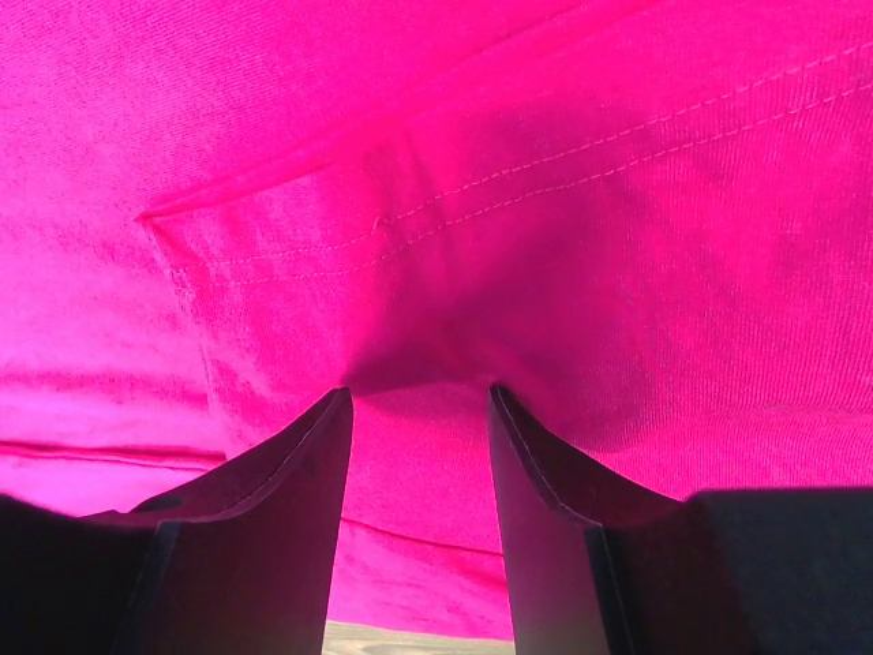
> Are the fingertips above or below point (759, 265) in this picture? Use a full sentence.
The fingertips appear below point (759, 265) in the picture.
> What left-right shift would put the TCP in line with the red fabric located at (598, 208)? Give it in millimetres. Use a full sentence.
The lateral shift required before the jaws line up with the red fabric located at (598, 208) is 38 millimetres to the right.
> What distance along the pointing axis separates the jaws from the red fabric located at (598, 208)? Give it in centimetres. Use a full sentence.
The red fabric located at (598, 208) lies ahead of the gripper tips, along the gripper axis, by 0.8 centimetres.
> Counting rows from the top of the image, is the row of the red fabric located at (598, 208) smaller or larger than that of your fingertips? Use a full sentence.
The row number is smaller for the red fabric located at (598, 208).
